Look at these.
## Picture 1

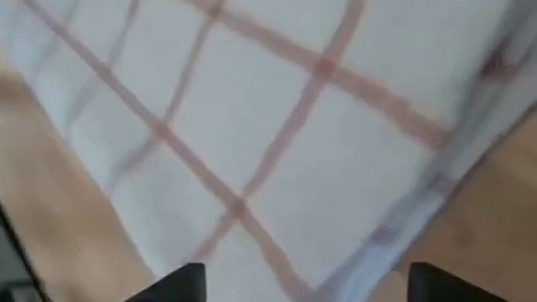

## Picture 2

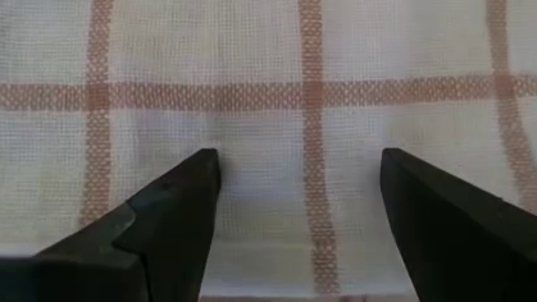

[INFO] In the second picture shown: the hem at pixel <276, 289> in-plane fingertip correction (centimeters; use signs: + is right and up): [-1, -3]
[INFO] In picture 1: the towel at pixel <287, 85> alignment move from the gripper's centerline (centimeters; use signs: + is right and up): [-1, 4]
